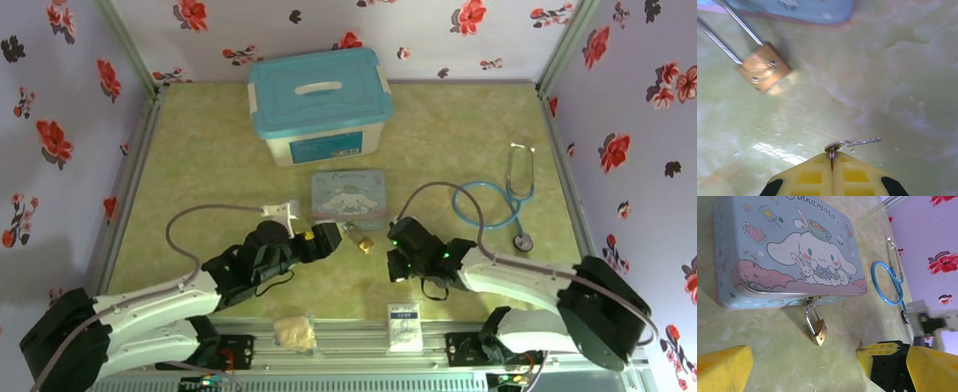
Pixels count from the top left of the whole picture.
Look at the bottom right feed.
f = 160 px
<question>What lateral and vertical jog brings the TCP onto the line toward the blue tin located at (790, 249)?</question>
<answer>0.037 m left, then 0.036 m up.</answer>
<question>Question for the scene: gripper goes 0.04 m ahead in its facing direction — is the blue tin located at (790, 249) still beyond it? Reply YES or NO.</question>
<answer>YES.</answer>
